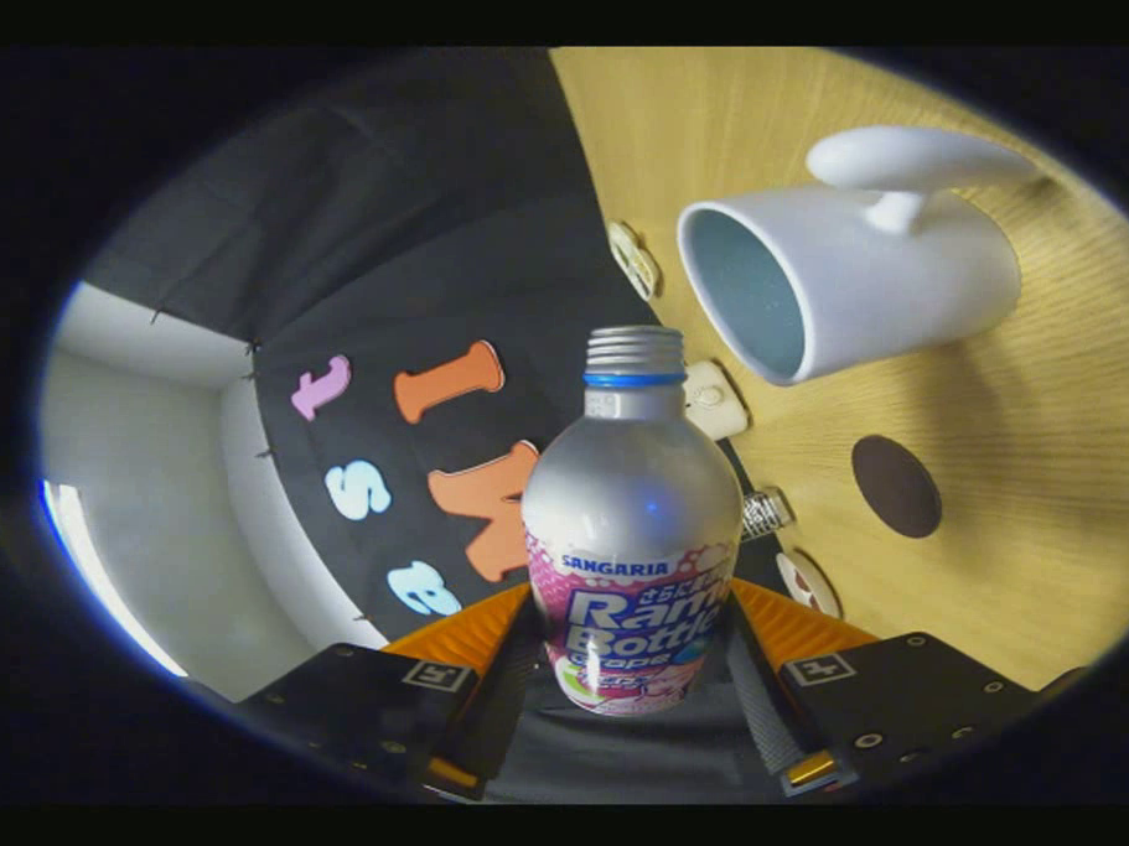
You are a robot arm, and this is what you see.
[request] How wide does the hand have to open to take the bottle near (630, 496), in centimetres? A rough figure will do.
[reply] 6
[request] What's the distance between the bottle near (630, 496) and the white cup near (849, 275), in centimetres? A rough figure will do.
[reply] 8
[request] So which is further, the dark brown round coaster or the white cup?
[reply] dark brown round coaster
